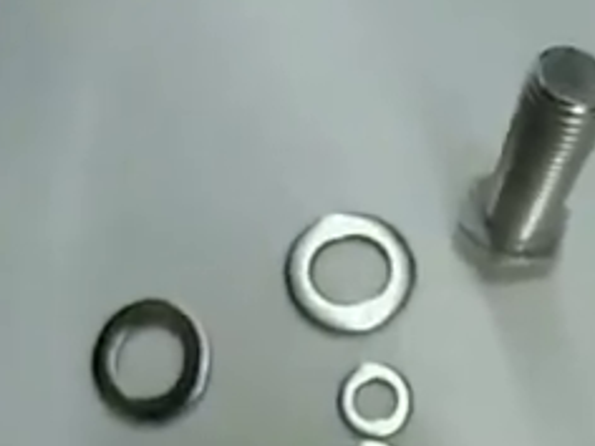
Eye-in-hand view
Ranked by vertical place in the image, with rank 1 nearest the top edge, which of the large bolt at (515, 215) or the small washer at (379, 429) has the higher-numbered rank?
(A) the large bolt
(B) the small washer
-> B
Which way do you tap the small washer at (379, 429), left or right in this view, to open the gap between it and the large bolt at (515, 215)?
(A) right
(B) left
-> B
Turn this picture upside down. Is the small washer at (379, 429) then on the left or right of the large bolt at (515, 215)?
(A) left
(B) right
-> B
